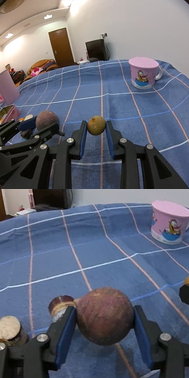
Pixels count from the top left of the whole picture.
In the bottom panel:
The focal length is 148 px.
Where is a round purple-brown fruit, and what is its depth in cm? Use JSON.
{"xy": [105, 316], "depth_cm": 9.6}
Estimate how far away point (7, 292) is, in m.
0.20
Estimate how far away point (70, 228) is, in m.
0.33
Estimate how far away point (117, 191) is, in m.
1.11
